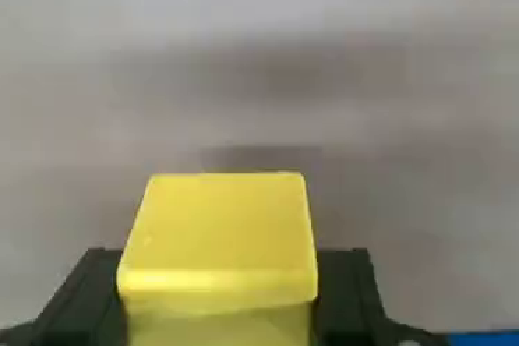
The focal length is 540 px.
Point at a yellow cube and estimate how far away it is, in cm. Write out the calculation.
Pixel: (216, 279)
Edges: (119, 292), (316, 292)
Size in the image = 316 - 119 = 197 px
Physical size ~ 4.4 cm
Depth = focal length * physical size / size in the image = 540 * 4.4 / 197 = 12.1 cm
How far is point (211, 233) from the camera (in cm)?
13.5
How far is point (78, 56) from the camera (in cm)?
23.3
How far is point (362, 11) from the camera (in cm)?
22.5
